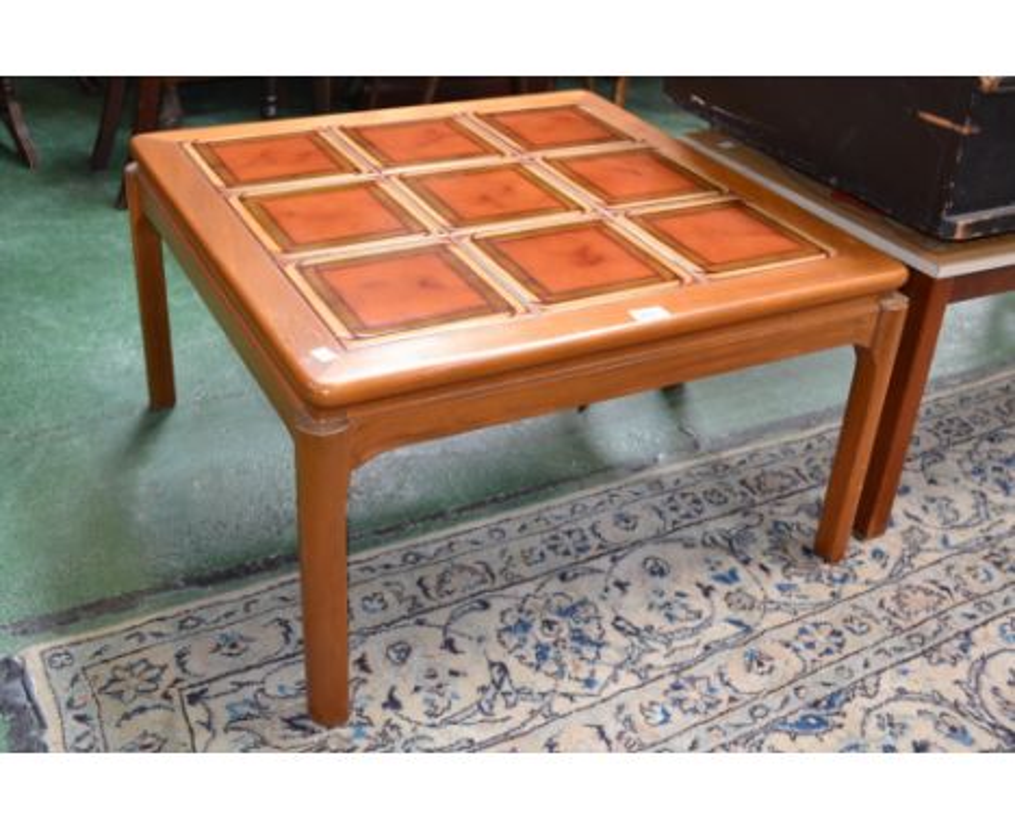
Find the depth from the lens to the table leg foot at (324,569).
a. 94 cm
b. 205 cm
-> b
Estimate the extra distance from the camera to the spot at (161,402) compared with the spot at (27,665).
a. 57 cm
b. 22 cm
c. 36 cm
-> a
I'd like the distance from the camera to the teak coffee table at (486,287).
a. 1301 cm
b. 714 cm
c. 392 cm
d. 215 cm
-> d
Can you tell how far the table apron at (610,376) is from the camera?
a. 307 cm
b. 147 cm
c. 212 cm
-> c
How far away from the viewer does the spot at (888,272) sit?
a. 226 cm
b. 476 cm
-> a
